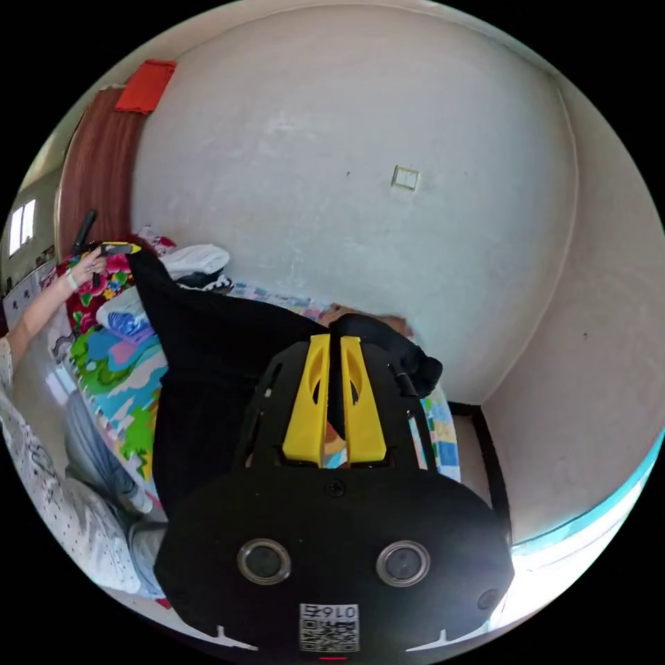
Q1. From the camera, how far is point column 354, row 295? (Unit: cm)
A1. I'd say 116.4 cm.

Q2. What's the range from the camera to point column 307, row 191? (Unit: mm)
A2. It's 895 mm away.

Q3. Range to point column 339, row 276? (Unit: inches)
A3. I'd estimate 44.1 in.

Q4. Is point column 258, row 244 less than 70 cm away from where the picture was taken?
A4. nope

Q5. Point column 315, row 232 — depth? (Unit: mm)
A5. Somewhere near 1011 mm.

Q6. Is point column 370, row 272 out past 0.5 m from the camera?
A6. yep

